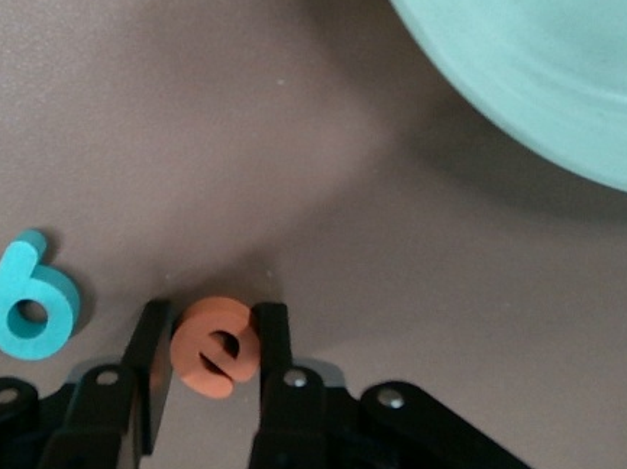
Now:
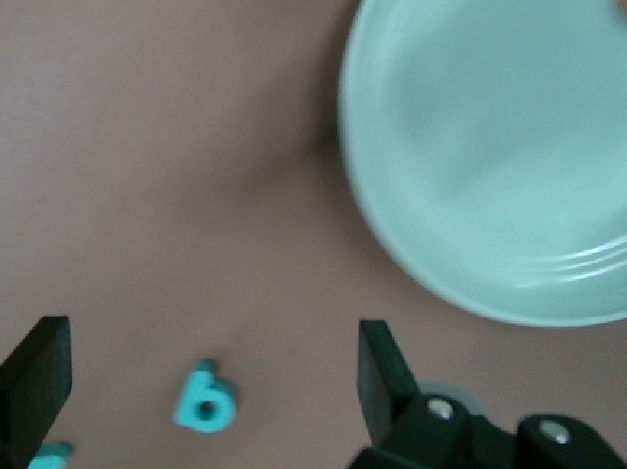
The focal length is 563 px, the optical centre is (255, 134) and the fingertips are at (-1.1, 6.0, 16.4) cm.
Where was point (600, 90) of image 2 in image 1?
out of view
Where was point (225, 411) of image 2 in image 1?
[55, 323]
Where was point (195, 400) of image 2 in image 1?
[7, 297]
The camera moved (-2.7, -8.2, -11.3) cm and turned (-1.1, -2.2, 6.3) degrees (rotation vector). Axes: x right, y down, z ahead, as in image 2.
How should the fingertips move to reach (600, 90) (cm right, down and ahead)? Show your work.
Match in image 1: out of view, so can't triangulate
Estimated depth ≈ 23.7 cm
Right of the camera ≈ 14.7 cm
Down from the camera ≈ -1.9 cm
From the fingertips = (right, down, depth) - fingertips = (14.7, -1.9, 23.7) - (-1.1, 6.0, 16.4) = (15.8, -7.9, 7.3) cm
Between the fingers? no
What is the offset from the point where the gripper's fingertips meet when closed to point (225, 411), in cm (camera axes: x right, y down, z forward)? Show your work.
Match in image 1: (55, 323)
Lens distortion: small
Corrected for the turn = (55, 323) rotated by (1.1, 2.2, -6.3) degrees = (101, 328)
Parallax in x = 101 - 225 = -124 px
Pixels from centre = 101 - 255 = -154 px
Depth = (focal length × move right - pixels from centre × move ahead) / parallax = (563 × (-2.7) - (-154) × (-11.3)) / (-124) = (-1520.1 - 1740.2) / (-124) = -3260.3 / (-124) = 26.3 cm
Right of the camera ≈ -1.4 cm
Down from the camera ≈ 13.1 cm
From the fingertips = (right, down, depth) - fingertips = (-1.4, 13.1, 26.3) - (-1.1, 6.0, 16.4) = (-0.3, 7.1, 9.9) cm
Between the fingers? no
